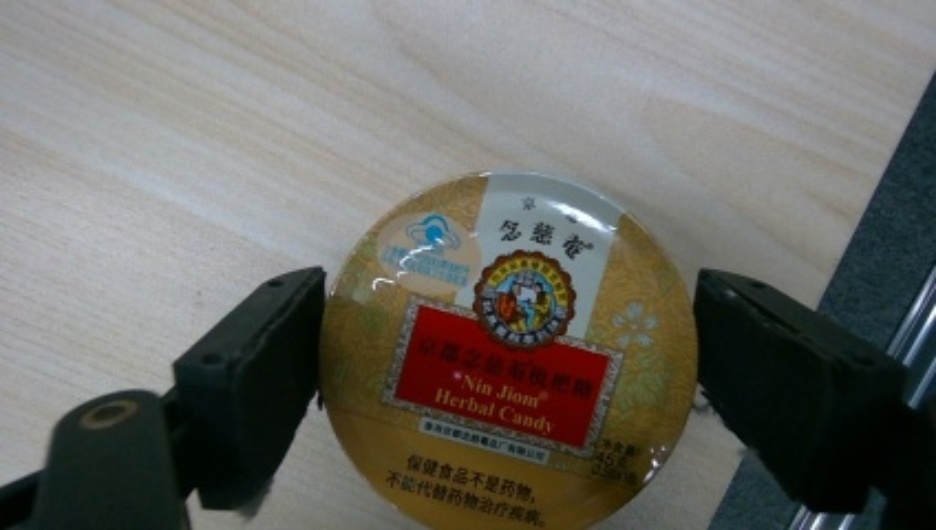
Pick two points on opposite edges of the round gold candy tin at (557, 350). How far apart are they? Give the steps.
Actual size ~ 6.0 cm
Opposite edges: (323, 350), (694, 350)
Apparent size = 694 - 323 = 371 px
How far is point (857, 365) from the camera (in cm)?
6.1
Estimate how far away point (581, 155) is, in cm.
10.9
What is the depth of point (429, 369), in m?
0.08
